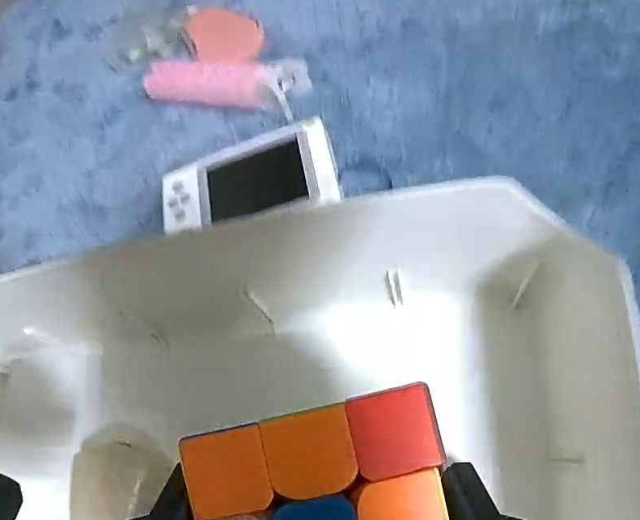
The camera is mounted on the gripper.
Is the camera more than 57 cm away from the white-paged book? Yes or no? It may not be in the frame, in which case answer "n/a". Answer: n/a
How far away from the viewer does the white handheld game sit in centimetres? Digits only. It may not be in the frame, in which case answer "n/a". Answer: 23.3
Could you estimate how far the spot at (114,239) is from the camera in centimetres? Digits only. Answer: 26.5
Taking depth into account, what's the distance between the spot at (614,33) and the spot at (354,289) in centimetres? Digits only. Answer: 24.0
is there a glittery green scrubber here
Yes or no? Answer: no
